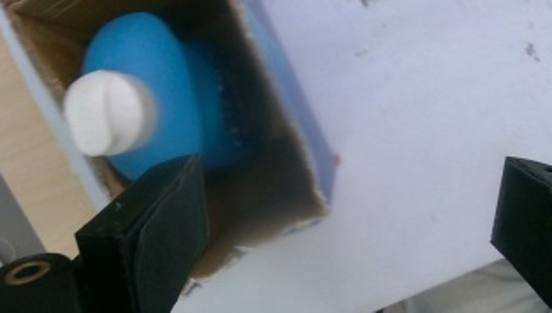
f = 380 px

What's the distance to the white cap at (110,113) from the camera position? 14.7 centimetres.
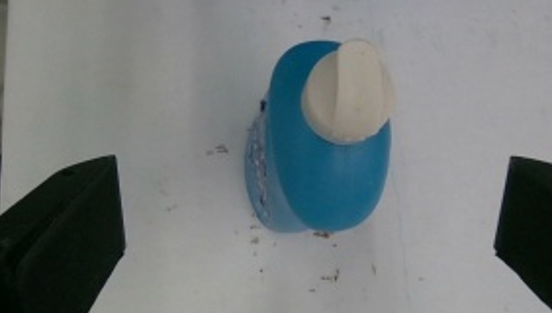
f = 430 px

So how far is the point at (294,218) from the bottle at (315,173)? 4.2 centimetres.
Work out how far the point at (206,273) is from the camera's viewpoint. 31.5 centimetres.
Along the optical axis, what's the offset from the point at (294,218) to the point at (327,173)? -3.6 centimetres.
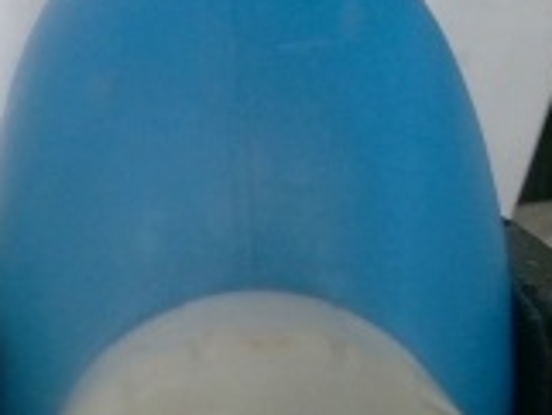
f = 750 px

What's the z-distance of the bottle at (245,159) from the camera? 7.9 centimetres.
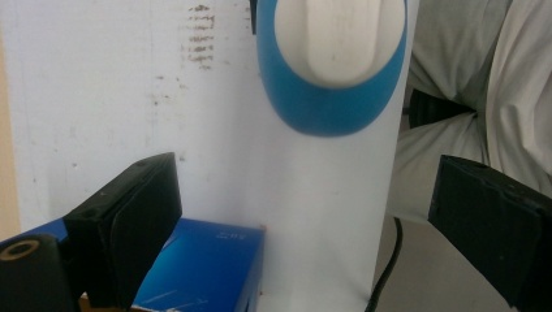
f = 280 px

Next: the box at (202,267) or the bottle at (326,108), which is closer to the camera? The bottle.
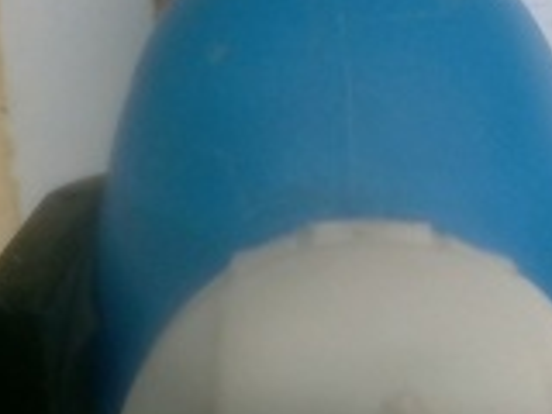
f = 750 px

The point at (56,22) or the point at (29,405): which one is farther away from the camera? The point at (56,22).
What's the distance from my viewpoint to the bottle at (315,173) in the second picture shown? 17.0 centimetres.
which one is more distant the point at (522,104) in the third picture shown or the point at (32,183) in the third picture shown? The point at (522,104) in the third picture shown.
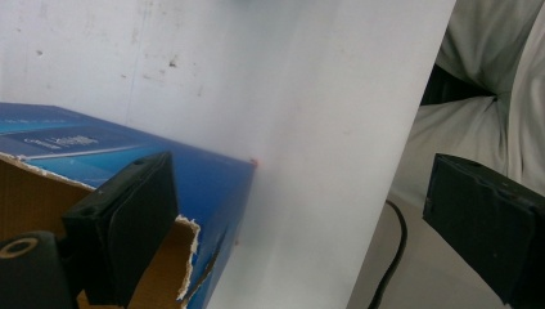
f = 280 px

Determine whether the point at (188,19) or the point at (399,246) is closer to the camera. The point at (188,19).
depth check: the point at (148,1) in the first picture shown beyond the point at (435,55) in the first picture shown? Nope.
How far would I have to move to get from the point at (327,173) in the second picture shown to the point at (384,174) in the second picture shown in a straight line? 2.9 centimetres.
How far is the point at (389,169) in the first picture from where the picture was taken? 32.9 centimetres.
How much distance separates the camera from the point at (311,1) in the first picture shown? 31.9 centimetres.
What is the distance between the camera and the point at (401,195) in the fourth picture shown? 46.3 centimetres.
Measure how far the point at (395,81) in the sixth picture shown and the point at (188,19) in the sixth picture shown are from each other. 22.0 centimetres.
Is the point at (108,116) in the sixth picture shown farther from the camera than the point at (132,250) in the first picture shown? Yep.
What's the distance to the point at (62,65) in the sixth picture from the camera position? 30.7 centimetres.
